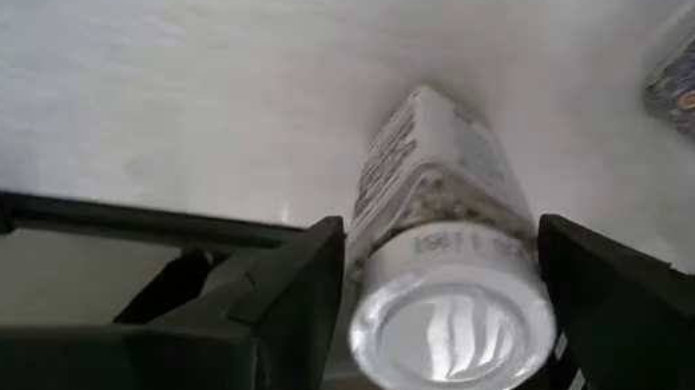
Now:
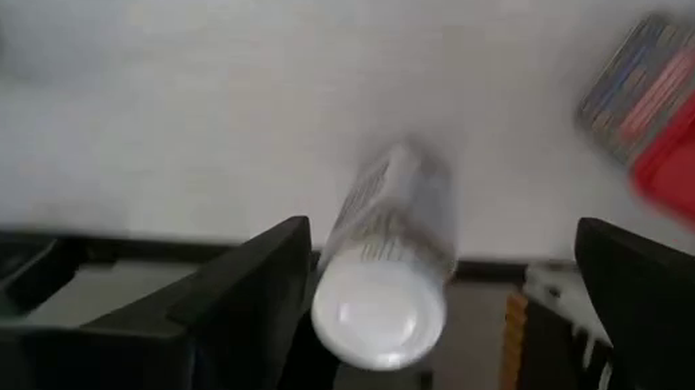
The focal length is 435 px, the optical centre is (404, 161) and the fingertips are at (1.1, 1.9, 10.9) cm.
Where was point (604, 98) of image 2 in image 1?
out of view
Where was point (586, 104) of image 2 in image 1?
[664, 77]
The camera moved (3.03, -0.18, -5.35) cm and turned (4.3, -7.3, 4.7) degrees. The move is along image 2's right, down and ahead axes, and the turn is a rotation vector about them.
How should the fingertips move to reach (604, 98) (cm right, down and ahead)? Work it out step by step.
Match in image 1: out of view, so can't triangulate
Depth ≈ 19.3 cm
Right of the camera = (x - centre x) · depth / focal length = (604 - 404) · 19.3 / 435 = 8.9 cm
Down from the camera = (y - centre y) · depth / focal length = (98 - 161) · 19.3 / 435 = -2.8 cm
From the fingertips = (right, down, depth) - fingertips = (8.9, -2.8, 19.3) - (1.1, 1.9, 10.9) = (7.8, -4.7, 8.4) cm
If I closed now, would that point be between the fingertips? no
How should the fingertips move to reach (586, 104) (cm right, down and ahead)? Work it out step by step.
Match in image 1: (664, 77)
Lens distortion: small
Without the rotation = (664, 77) rotated by (-4.3, 7.3, -4.7) degrees = (734, 80)
Disparity in x = 734 - 586 = 148 px
Pixels from centre = 734 - 404 = 330 px
Depth = (focal length · move right - pixels from centre · move ahead) / disparity = (435 · 3.03 - 330 · (-5.35)) / 148 = (1318.05 - (-1765.5)) / 148 = 3083.55 / 148 = 20.8 cm
Right of the camera = (x - centre x) · depth / focal length = (586 - 404) · 20.8 / 435 = 8.7 cm
Down from the camera = (y - centre y) · depth / focal length = (104 - 161) · 20.8 / 435 = -2.7 cm
From the fingertips = (right, down, depth) - fingertips = (8.7, -2.7, 20.8) - (1.1, 1.9, 10.9) = (7.6, -4.6, 9.9) cm
If I closed now, would that point be between the fingertips? no
